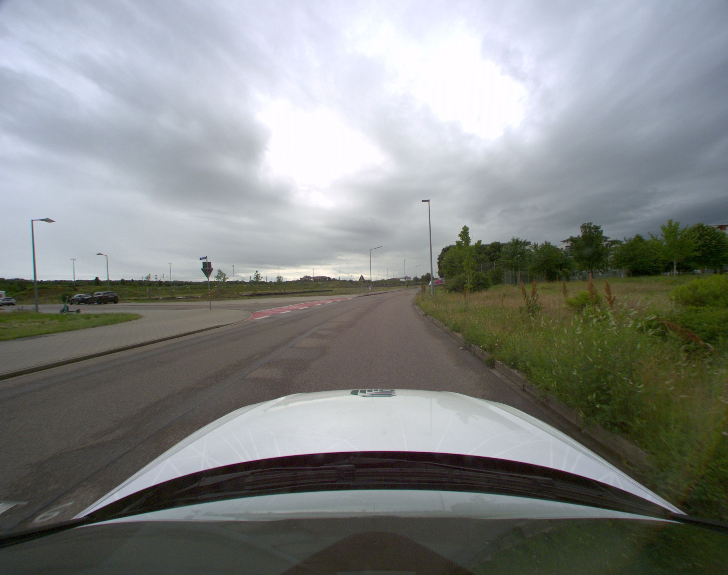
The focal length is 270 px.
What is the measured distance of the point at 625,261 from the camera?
55725mm

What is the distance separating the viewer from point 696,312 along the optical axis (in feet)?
13.6

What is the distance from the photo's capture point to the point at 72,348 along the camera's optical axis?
21.3 feet

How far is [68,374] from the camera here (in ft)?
15.3

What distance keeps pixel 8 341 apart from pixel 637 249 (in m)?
79.8

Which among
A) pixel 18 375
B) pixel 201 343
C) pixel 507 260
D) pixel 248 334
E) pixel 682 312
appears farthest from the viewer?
pixel 507 260

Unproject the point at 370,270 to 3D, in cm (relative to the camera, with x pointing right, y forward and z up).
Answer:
(31, 5375, 294)

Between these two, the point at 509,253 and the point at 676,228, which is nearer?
the point at 509,253

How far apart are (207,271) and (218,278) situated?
48.1m

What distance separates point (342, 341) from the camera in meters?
6.95

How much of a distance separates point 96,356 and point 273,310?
10.2 m

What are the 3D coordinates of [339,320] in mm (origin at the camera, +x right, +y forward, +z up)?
(-1233, 11193, -1389)

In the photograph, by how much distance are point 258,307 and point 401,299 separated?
479 inches

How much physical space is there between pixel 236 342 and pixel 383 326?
4.62m

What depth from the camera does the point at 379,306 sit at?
17613 mm

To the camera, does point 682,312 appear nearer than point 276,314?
Yes

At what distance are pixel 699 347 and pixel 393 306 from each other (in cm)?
1370

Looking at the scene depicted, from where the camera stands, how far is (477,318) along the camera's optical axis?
749cm

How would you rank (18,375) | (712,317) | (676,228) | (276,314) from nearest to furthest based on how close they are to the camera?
(712,317) < (18,375) < (276,314) < (676,228)

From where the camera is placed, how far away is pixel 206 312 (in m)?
15.8

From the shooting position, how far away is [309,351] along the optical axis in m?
5.95

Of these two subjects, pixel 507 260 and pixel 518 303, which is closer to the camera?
pixel 518 303

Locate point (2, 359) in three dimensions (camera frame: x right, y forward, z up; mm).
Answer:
(-7377, 5474, -1461)
